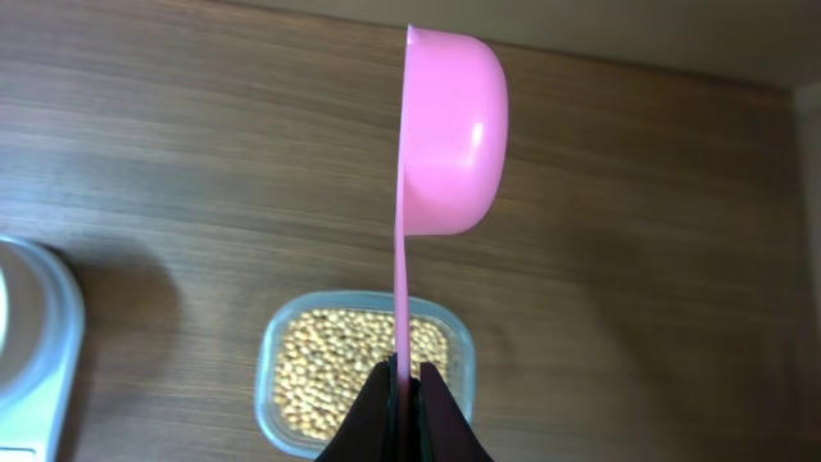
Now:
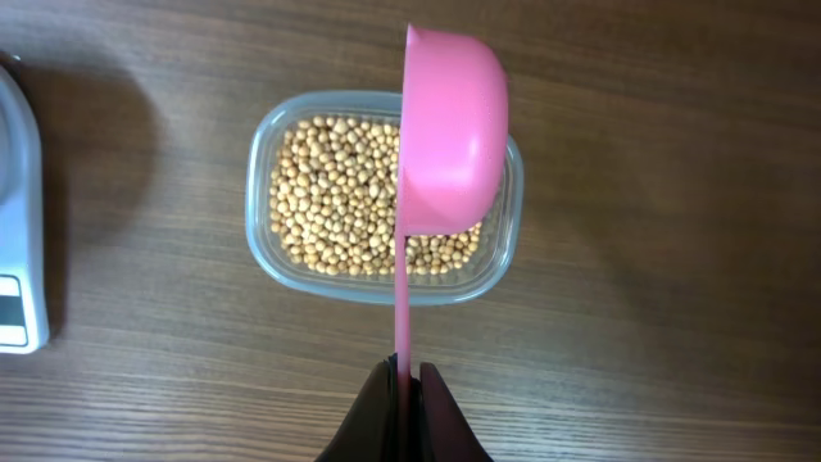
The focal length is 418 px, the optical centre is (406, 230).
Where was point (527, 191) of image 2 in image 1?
[482, 357]
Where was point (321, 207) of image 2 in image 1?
[316, 381]
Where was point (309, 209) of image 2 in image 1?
[307, 384]
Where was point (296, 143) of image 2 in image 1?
[299, 329]
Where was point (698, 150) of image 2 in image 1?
[612, 319]
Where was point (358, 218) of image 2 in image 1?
[346, 389]
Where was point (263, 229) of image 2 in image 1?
[268, 401]
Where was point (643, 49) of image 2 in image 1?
[558, 245]
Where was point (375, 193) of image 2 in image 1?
[359, 367]
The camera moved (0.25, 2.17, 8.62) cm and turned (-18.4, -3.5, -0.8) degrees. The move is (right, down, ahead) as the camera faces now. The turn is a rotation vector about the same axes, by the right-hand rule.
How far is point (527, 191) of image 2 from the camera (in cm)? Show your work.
In image 1: (482, 357)
Lens distortion: small
With the camera's turn undone = (482, 357) rotated by (18.4, 3.5, 0.8) degrees = (504, 221)
Shift in y = 221 - 191 = 30 px
Pixels from centre = 221 - 230 = -9 px
Depth = (focal length * move down - pixels from centre * move ahead) / shift = (418 * 2.17 - (-9) * 8.62) / 30 = (907.06 - (-77.58)) / 30 = 984.64 / 30 = 32.8 cm
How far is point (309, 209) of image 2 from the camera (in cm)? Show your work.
In image 1: (307, 384)
Lens distortion: small
With the camera's turn undone = (307, 384) rotated by (18.4, 3.5, 0.8) degrees = (338, 241)
Shift in y = 241 - 209 = 32 px
Pixels from centre = 241 - 230 = 11 px
Depth = (focal length * move down - pixels from centre * move ahead) / shift = (418 * 2.17 - 11 * 8.62) / 32 = (907.06 - 94.82) / 32 = 812.24 / 32 = 25.4 cm
